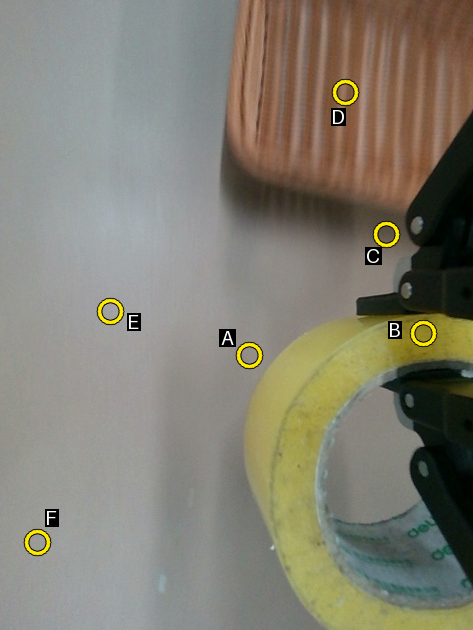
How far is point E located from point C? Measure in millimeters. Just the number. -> 237
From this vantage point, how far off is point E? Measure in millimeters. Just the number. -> 272
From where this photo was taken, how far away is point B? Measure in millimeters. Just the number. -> 119
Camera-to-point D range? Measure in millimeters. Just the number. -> 341
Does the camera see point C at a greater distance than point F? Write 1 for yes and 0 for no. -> 1
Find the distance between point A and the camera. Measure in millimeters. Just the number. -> 293
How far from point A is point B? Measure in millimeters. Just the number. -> 182
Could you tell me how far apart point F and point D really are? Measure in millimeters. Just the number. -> 427
